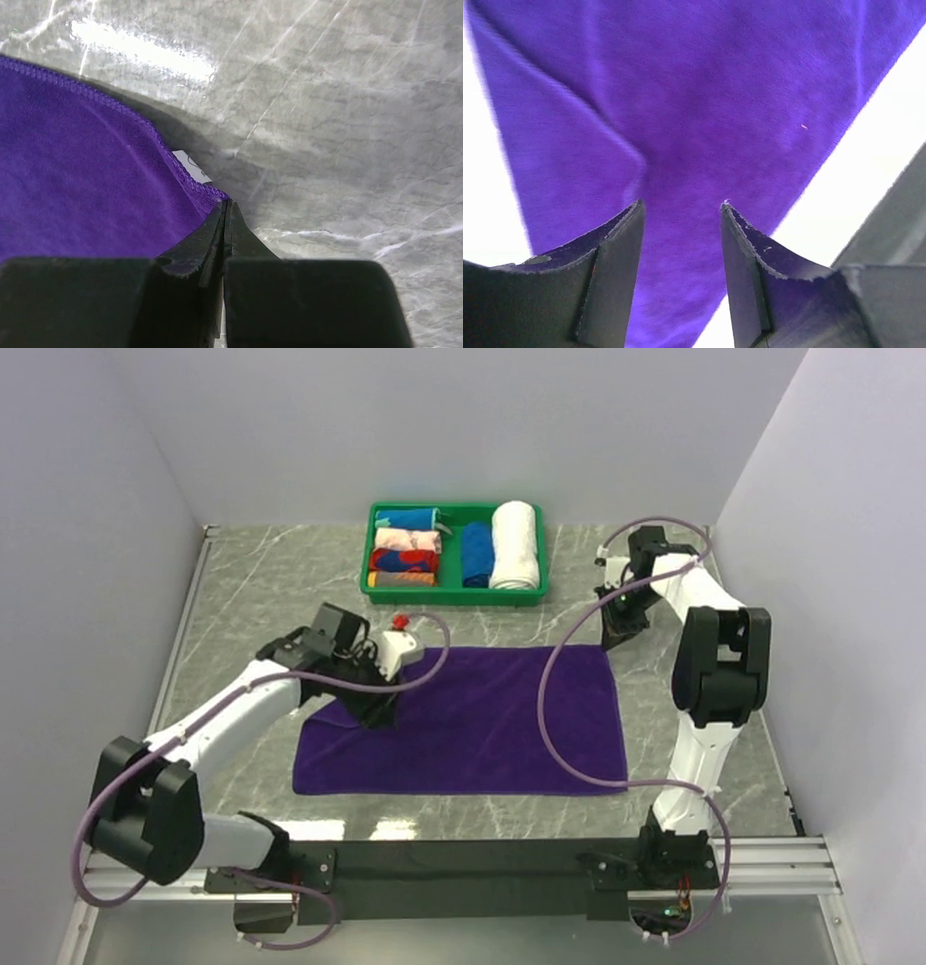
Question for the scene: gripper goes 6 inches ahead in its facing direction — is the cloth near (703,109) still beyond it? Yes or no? no
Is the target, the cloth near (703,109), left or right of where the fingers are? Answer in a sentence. I'd say right.
